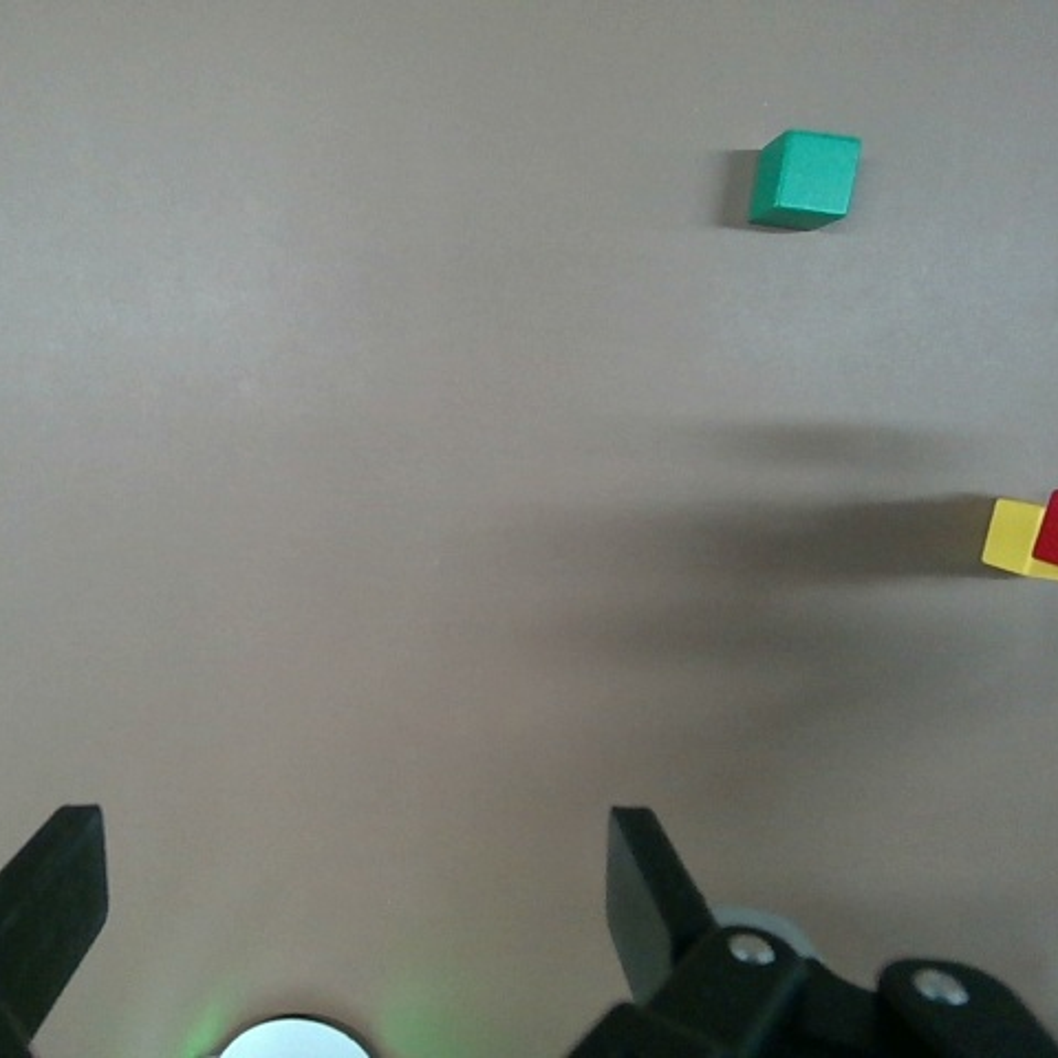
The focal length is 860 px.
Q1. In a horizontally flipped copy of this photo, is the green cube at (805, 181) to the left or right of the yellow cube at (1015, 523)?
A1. Right.

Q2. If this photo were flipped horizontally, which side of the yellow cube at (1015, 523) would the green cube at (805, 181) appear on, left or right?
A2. Right.

